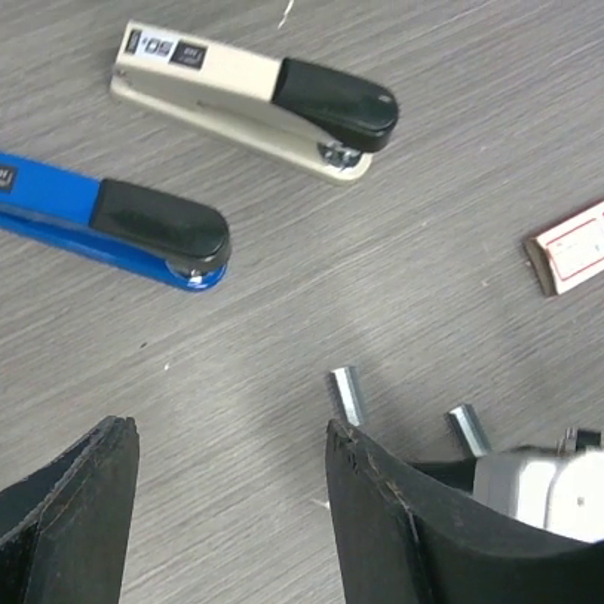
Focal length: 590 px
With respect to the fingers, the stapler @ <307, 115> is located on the right.
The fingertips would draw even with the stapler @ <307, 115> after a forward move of 19 centimeters.
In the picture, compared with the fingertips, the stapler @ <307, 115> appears higher.
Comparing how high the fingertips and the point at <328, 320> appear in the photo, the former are lower.
